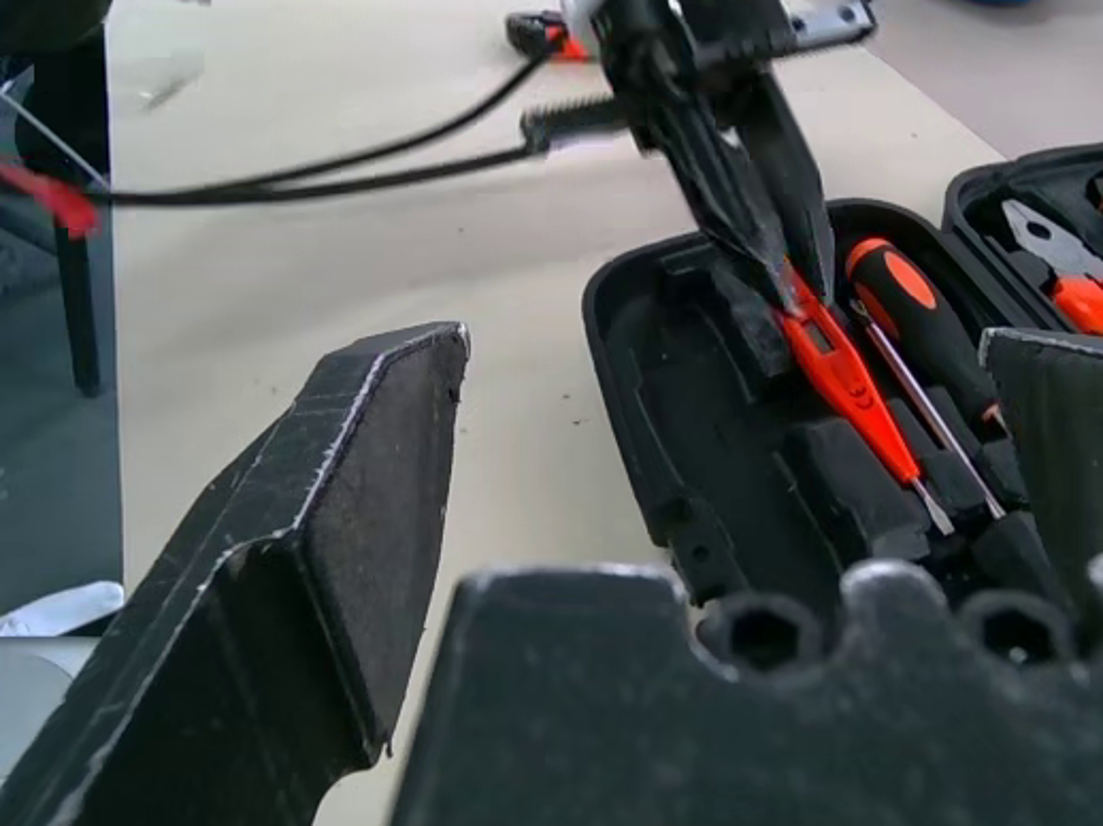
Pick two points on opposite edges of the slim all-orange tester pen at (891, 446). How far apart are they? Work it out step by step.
Actual size ≈ 8.3 cm
Edges: (794, 310), (951, 530)
Size in the image = √((951 − 794)² + (530 − 310)²) = 270 px
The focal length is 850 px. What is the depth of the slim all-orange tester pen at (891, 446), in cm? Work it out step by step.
Distance from the camera = focal length × actual size / size in the image = 850 × 8.3 / 270 = 26.1 cm
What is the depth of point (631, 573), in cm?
5.3
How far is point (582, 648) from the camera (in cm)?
4.7
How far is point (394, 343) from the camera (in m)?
0.08
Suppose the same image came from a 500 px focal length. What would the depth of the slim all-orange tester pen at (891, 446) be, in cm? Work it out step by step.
Distance from the camera = focal length × actual size / size in the image = 500 × 8.3 / 270 = 15.4 cm
